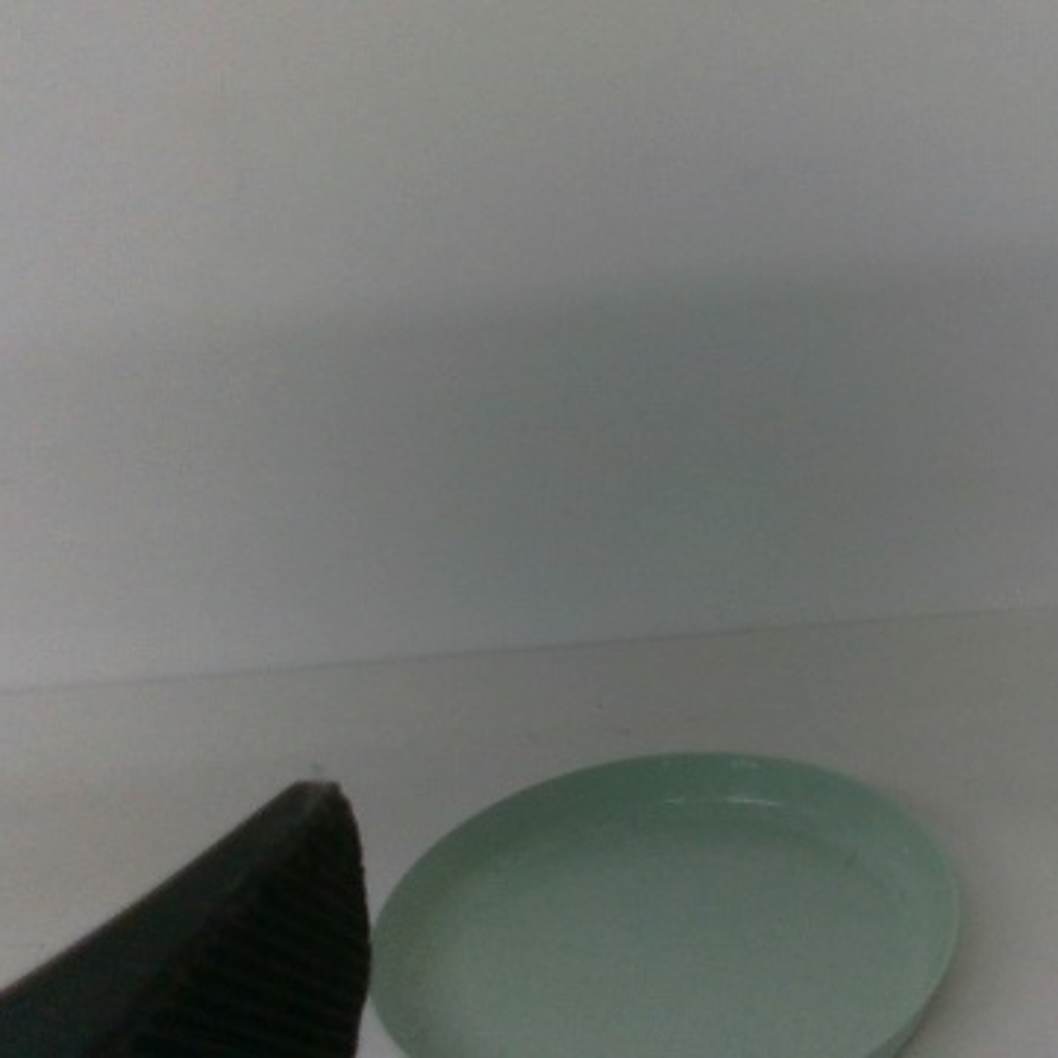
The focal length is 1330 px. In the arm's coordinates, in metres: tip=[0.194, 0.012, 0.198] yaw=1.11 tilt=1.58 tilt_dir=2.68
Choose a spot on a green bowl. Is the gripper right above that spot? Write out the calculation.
Green bowl: pixel (686, 906)
Going straight down, the gripper lands: below the picture
Offset right in the picture ~ -0.021 m
Offset up in the picture ~ 0.285 m
Picture right, in the arm's axes = (cos(yaw), sin(yaw)) = (cos(1.11), sin(1.11)) = (0.445, 0.896)
Picture up, in the arm's axes = (-sin(yaw), cos(yaw)) = (-0.896, 0.445)
Move = offset right * picture right + offset up * picture up = -0.021 * (0.445, 0.896) + 0.285 * (-0.896, 0.445) = (-0.265, 0.108) m
Target = tip + move = (0.194, 0.012) + (-0.265, 0.108) = (-0.071, 0.120) m
Distance to move = sqrt((-0.265)**2 + 0.108**2) = 0.286 m
Lined up (within 0.02 m)? 0.286 >= 0.02, so no
